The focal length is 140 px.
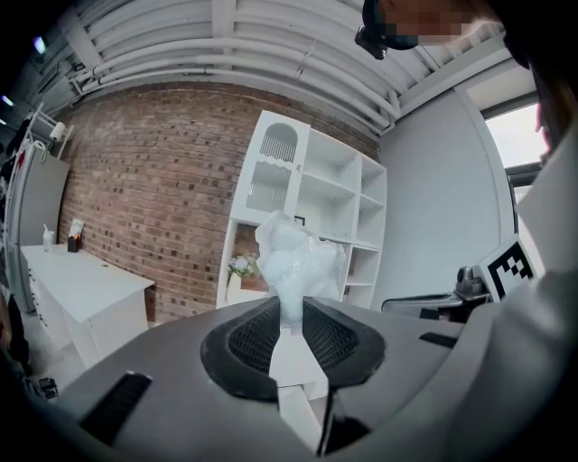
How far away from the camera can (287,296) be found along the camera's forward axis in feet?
0.33

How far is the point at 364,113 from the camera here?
35.98 inches

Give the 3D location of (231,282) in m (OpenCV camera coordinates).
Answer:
(-0.330, 0.303, 0.710)

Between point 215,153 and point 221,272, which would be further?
point 215,153

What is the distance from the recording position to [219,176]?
0.82m

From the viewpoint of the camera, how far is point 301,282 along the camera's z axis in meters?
0.11

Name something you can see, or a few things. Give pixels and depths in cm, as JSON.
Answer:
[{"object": "white crumpled wad", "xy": [293, 256], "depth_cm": 11.0}]

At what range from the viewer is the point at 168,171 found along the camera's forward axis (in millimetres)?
708

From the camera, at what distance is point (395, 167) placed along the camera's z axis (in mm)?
1068

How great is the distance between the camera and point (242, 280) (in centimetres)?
84.7

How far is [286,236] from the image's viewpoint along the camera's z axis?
0.366 ft

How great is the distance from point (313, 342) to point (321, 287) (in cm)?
4.5

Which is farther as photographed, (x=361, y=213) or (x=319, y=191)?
(x=361, y=213)

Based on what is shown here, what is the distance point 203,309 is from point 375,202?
138.4 cm

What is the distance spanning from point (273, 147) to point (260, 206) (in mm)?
310

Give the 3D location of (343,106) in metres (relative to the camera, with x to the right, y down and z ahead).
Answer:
(0.486, -1.115, 0.940)

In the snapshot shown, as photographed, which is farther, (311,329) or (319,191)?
(319,191)

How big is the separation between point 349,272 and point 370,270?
0.691 ft
